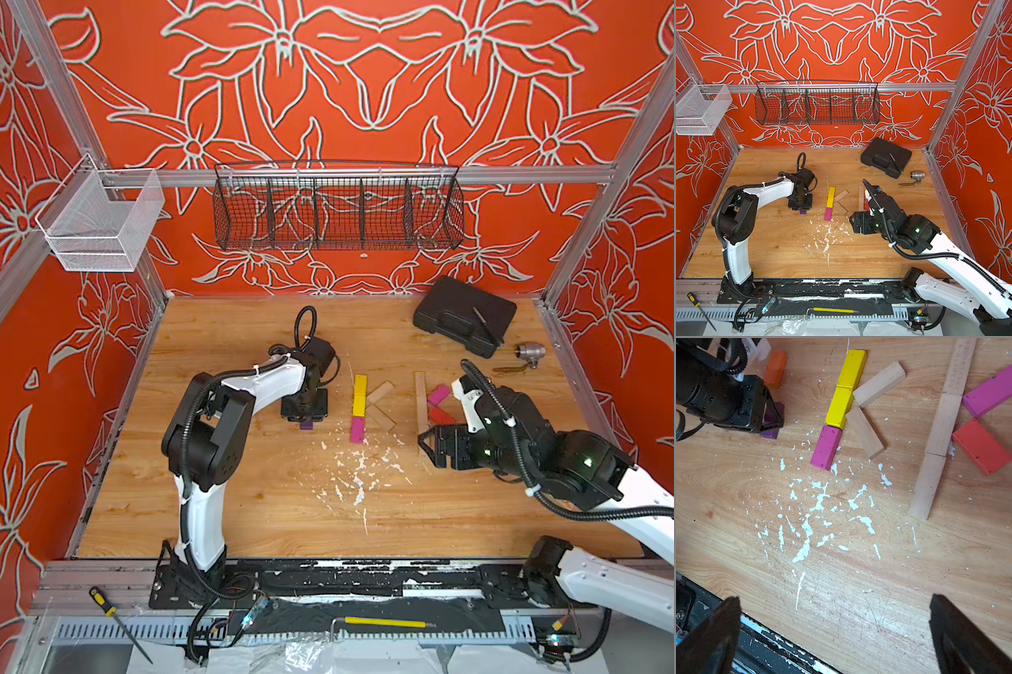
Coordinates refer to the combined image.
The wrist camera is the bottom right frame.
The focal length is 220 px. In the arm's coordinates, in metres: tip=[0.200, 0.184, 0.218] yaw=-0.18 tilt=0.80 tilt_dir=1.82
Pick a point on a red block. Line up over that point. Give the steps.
Red block: pixel (982, 446)
Spot straight below the gripper: (902, 565)
Error right in the image ≈ 0.100 m
Error up in the image ≈ 0.127 m
Image right, in the arm's axes = (cos(yaw), sin(yaw)) = (cos(-0.18), sin(-0.18)) = (0.984, -0.179)
Image up, in the arm's axes = (-sin(yaw), cos(yaw)) = (0.179, 0.984)
Move = error right × image right + error up × image up = 0.100 × (0.984, -0.179) + 0.127 × (0.179, 0.984) = (0.121, 0.107) m
Target = tip + move = (0.200, 0.184) + (0.121, 0.107) = (0.321, 0.291) m
Distance to move = √(0.121² + 0.107²) = 0.162 m
Lined up before moving (within 0.02 m)? 0.162 ≥ 0.02, so no
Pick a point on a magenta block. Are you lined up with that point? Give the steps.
Magenta block: pixel (827, 447)
Spot straight below the gripper: (902, 565)
Error right in the image ≈ -0.098 m
Error up in the image ≈ 0.154 m
Image right, in the arm's axes = (cos(yaw), sin(yaw)) = (cos(-0.18), sin(-0.18)) = (0.984, -0.179)
Image up, in the arm's axes = (-sin(yaw), cos(yaw)) = (0.179, 0.984)
Move = error right × image right + error up × image up = -0.098 × (0.984, -0.179) + 0.154 × (0.179, 0.984) = (-0.069, 0.169) m
Target = tip + move = (0.200, 0.184) + (-0.069, 0.169) = (0.131, 0.353) m
Distance to move = √((-0.069)² + 0.169²) = 0.183 m
Lined up (within 0.02 m)? 0.183 ≥ 0.02, so no
